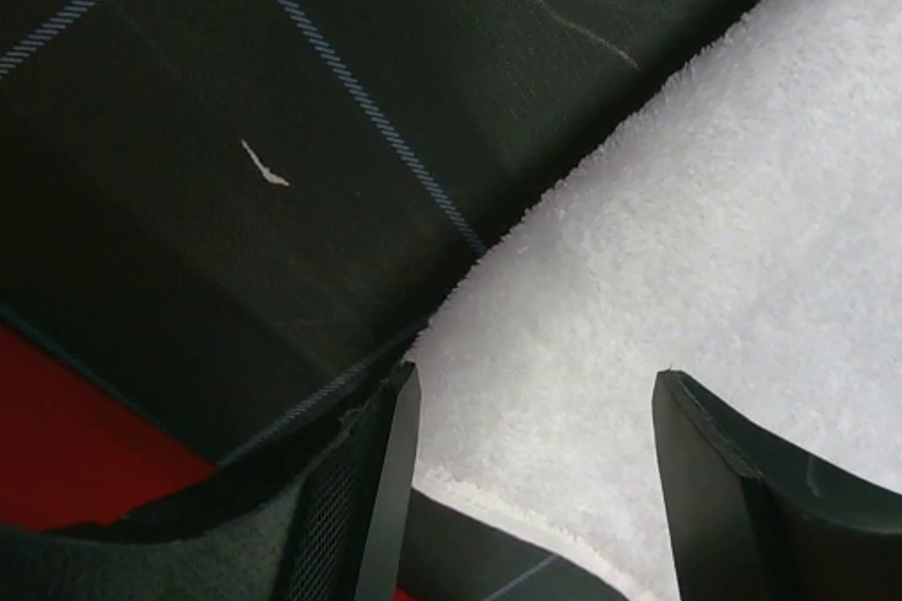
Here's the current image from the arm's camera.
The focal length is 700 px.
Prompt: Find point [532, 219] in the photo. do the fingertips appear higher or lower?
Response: lower

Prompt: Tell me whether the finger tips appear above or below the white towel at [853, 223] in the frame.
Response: below

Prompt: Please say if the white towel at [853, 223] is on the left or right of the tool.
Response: right

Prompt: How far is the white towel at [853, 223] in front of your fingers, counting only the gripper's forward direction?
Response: 62 mm

